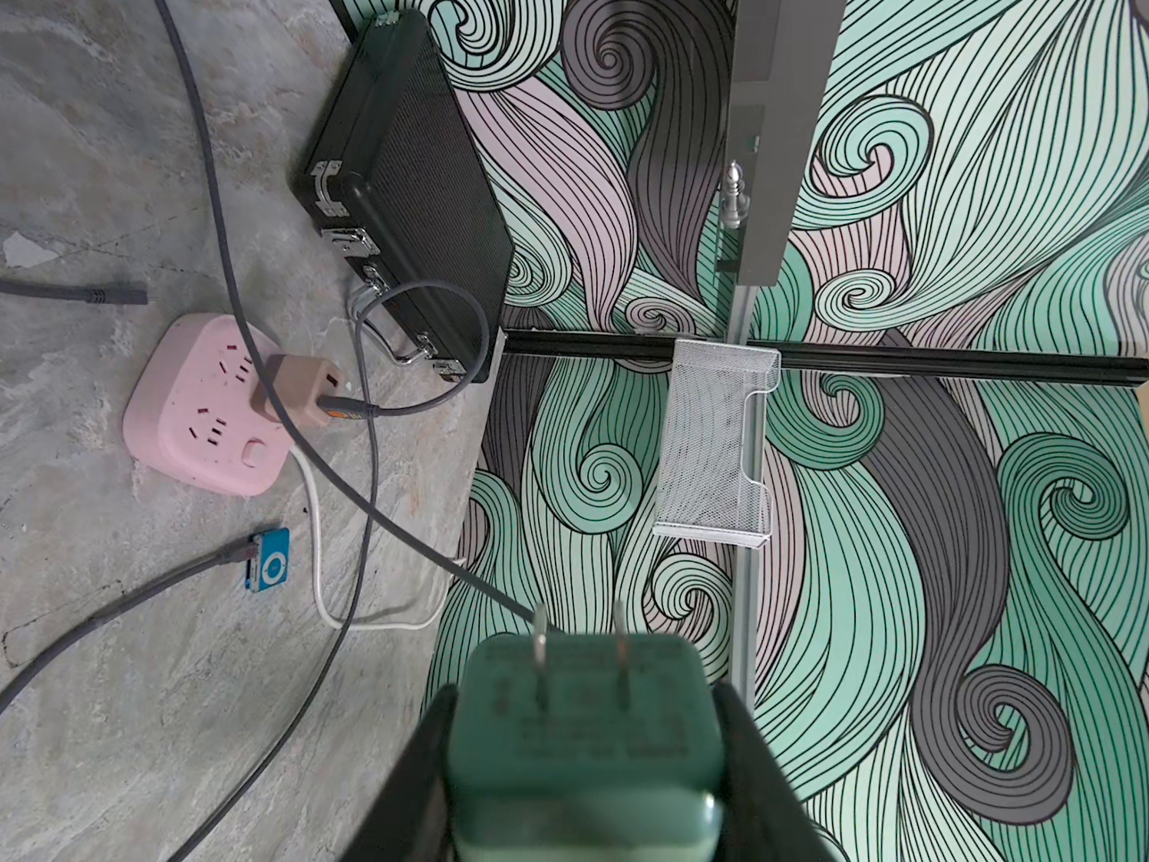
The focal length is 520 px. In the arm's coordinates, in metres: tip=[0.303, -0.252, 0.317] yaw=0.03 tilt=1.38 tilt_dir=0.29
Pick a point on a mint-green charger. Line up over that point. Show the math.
Mint-green charger: pixel (585, 739)
Where the gripper would land: left of the picture
Error right in the picture ≈ -0.021 m (measured in the arm's xy plane; from this camera angle, the point appears right of the landing spot)
Error up in the picture ≈ 0.013 m
Picture right, in the arm's axes = (cos(yaw), sin(yaw)) = (cos(0.03), sin(0.03)) = (1.000, 0.030)
Picture up, in the arm's axes = (-sin(yaw), cos(yaw)) = (-0.030, 1.000)
Move = error right × picture right + error up × picture up = -0.021 × (1.000, 0.030) + 0.013 × (-0.030, 1.000) = (-0.021, 0.012) m
Target = tip + move = (0.303, -0.252) + (-0.021, 0.012) = (0.282, -0.240) m
Length of the move = √((-0.021)² + 0.012²) = 0.024 m
Lined up already (within 0.02 m)? 0.024 ≥ 0.02, so no
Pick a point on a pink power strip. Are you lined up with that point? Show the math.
Pink power strip: pixel (201, 408)
Where the gripper would land: left of the picture
Error right in the picture ≈ 0.174 m
Error up in the picture ≈ 0.006 m
Picture right, in the arm's axes = (cos(yaw), sin(yaw)) = (cos(0.03), sin(0.03)) = (1.000, 0.030)
Picture up, in the arm's axes = (-sin(yaw), cos(yaw)) = (-0.030, 1.000)
Move = error right × picture right + error up × picture up = 0.174 × (1.000, 0.030) + 0.006 × (-0.030, 1.000) = (0.174, 0.011) m
Target = tip + move = (0.303, -0.252) + (0.174, 0.011) = (0.477, -0.241) m
Length of the move = √(0.174² + 0.011²) = 0.174 m
Lined up (within 0.02 m)? 0.174 ≥ 0.02, so no
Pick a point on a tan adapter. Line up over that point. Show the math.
Tan adapter: pixel (298, 391)
Where the gripper would land: left of the picture
Error right in the picture ≈ 0.212 m
Error up in the picture ≈ 0.010 m
Picture right, in the arm's axes = (cos(yaw), sin(yaw)) = (cos(0.03), sin(0.03)) = (1.000, 0.030)
Picture up, in the arm's axes = (-sin(yaw), cos(yaw)) = (-0.030, 1.000)
Move = error right × picture right + error up × picture up = 0.212 × (1.000, 0.030) + 0.010 × (-0.030, 1.000) = (0.212, 0.016) m
Target = tip + move = (0.303, -0.252) + (0.212, 0.016) = (0.515, -0.236) m
Length of the move = √(0.212² + 0.016²) = 0.213 m
Lined up already (within 0.02 m)? 0.213 ≥ 0.02, so no
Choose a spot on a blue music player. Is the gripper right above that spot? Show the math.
Blue music player: pixel (268, 559)
Where the gripper would land: left of the picture
Error right in the picture ≈ 0.226 m
Error up in the picture ≈ -0.116 m
Picture right, in the arm's axes = (cos(yaw), sin(yaw)) = (cos(0.03), sin(0.03)) = (1.000, 0.030)
Picture up, in the arm's axes = (-sin(yaw), cos(yaw)) = (-0.030, 1.000)
Move = error right × picture right + error up × picture up = 0.226 × (1.000, 0.030) + (-0.116) × (-0.030, 1.000) = (0.229, -0.109) m
Target = tip + move = (0.303, -0.252) + (0.229, -0.109) = (0.532, -0.361) m
Length of the move = √(0.229² + (-0.109)²) = 0.254 m
Lined up (within 0.02 m)? 0.254 ≥ 0.02, so no
